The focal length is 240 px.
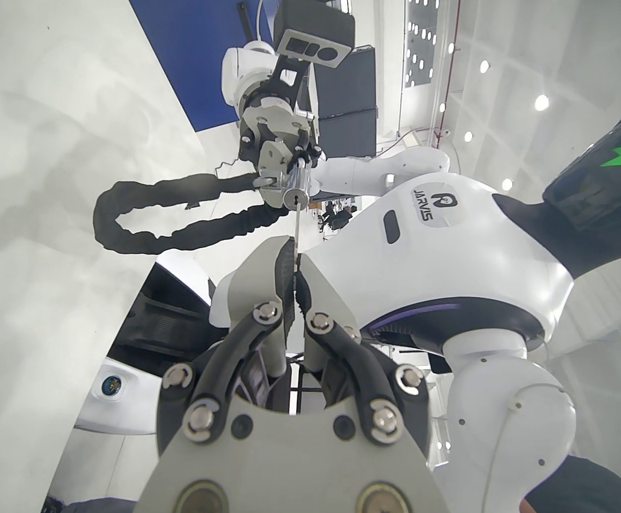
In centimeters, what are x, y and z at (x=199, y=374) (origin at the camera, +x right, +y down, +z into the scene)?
(-3.5, 3.8, 7.3)

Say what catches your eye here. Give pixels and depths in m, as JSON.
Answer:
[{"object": "keyhole", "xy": [293, 196], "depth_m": 0.162}]

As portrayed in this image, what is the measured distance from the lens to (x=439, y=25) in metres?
4.726

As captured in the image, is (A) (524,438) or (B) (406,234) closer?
(A) (524,438)

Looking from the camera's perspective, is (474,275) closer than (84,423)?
Yes

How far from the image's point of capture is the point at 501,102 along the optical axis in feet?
13.656

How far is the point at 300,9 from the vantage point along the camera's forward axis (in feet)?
0.586

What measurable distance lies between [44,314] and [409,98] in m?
7.218

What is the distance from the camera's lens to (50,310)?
0.245 metres

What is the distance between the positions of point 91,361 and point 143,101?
0.458 metres

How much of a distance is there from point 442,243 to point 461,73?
680.0cm

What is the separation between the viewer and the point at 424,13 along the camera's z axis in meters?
4.598

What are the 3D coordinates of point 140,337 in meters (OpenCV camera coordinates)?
(-0.539, 0.256, 0.710)

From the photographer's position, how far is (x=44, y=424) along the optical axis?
21.9cm

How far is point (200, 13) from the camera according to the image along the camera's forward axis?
560 mm

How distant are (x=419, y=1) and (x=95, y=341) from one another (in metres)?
7.073

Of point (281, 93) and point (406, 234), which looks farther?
point (406, 234)

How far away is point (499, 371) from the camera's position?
0.256m
